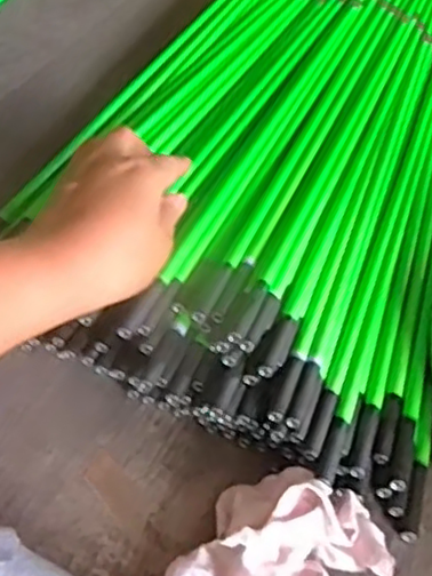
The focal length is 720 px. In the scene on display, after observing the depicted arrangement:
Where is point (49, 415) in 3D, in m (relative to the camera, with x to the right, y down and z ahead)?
(-0.090, 0.069, 0.394)

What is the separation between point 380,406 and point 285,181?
15.3 centimetres

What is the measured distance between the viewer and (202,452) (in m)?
0.391

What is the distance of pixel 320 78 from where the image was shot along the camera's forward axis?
0.553m

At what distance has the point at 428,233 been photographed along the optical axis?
1.631 ft

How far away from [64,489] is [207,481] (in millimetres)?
73

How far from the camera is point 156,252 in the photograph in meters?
0.352

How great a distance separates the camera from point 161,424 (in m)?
0.398

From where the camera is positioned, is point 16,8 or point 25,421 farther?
point 16,8

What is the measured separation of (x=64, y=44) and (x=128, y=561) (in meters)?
0.435

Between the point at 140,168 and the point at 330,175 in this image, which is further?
the point at 330,175

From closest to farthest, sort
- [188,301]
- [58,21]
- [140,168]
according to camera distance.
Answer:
[140,168], [188,301], [58,21]

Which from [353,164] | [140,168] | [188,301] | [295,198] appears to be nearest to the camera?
[140,168]

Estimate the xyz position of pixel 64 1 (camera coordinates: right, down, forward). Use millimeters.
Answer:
(-143, -270, 653)

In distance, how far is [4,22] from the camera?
0.622m

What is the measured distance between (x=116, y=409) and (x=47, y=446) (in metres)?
0.041

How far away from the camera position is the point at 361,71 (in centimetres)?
57.0

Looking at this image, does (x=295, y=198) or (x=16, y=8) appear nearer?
(x=295, y=198)

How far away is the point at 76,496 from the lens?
1.204 feet

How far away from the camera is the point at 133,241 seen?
33.9 cm

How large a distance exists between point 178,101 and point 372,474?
11.41 inches

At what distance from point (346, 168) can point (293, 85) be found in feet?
0.315

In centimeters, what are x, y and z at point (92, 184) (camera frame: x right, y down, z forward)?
(-6.1, -5.1, 34.7)
